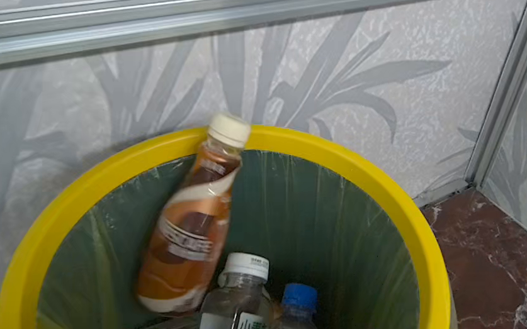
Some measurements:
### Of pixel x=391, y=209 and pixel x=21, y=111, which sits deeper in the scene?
pixel x=21, y=111

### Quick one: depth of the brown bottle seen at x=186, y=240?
0.351 m

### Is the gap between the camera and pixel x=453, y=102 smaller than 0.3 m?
no

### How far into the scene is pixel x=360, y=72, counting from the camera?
0.564 m

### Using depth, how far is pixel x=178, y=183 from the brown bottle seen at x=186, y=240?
0.053 m

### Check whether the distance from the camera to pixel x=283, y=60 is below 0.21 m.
no

